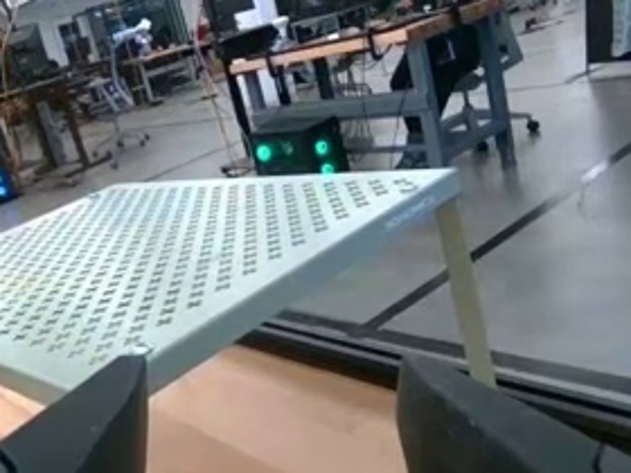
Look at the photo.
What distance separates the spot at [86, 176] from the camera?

It's 443.1cm away.

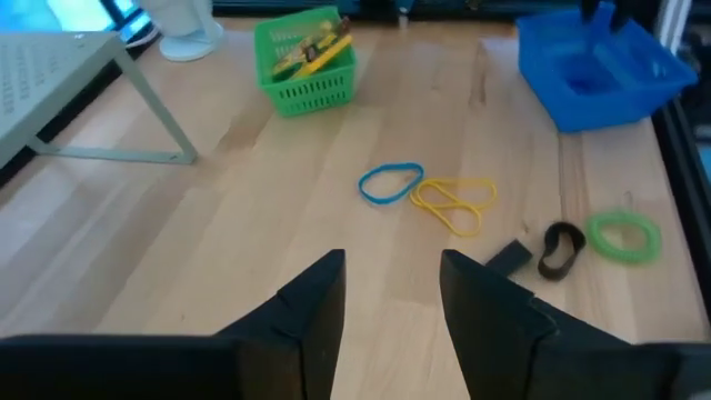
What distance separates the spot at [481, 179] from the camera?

It's 35.7cm away.

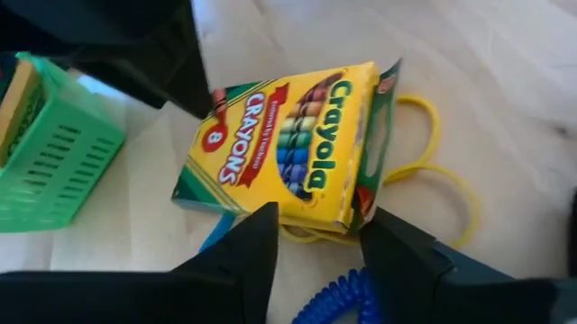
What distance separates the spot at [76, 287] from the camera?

It's 3.5cm away.

